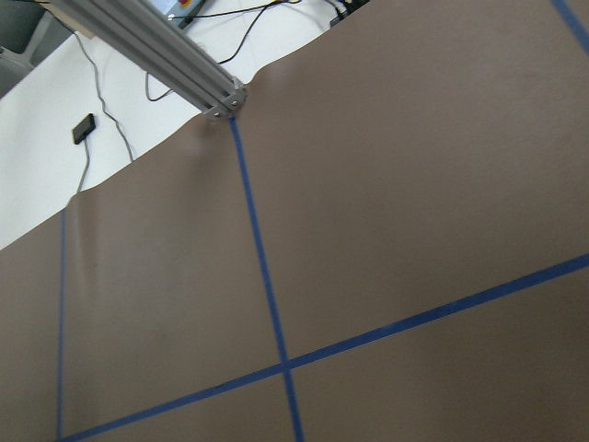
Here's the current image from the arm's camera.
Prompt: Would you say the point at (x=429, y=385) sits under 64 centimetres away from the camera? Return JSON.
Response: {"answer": true}

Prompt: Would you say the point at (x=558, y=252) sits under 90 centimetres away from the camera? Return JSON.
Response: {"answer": true}

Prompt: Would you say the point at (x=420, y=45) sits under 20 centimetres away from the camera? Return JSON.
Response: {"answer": false}

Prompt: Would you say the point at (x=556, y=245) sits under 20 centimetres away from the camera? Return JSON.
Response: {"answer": false}

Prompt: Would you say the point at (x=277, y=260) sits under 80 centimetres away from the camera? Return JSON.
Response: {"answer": true}

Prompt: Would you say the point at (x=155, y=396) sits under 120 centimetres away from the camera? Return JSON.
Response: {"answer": true}

